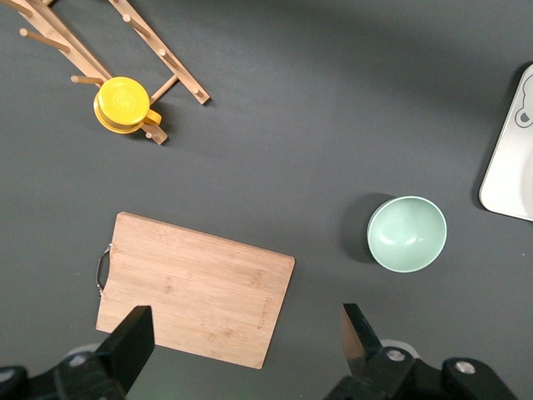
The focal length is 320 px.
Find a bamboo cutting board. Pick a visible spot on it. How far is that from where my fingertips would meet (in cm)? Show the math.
Where the fingertips would meet: pixel (248, 325), depth ≈ 16.4 cm
Bamboo cutting board: pixel (213, 289), depth ≈ 60.2 cm
Ahead = object depth − fingertip depth = 60.2 − 16.4 = 43.8 cm
Right of the fingertips ≈ -9.3 cm
Down from the fingertips ≈ 9.9 cm
Straight-line distance = √(ahead² + right² + down²) = √(43.8² + (-9.3)² + 9.9²) = 45.9 cm
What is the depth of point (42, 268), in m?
0.604
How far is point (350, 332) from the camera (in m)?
0.134
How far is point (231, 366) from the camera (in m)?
0.647
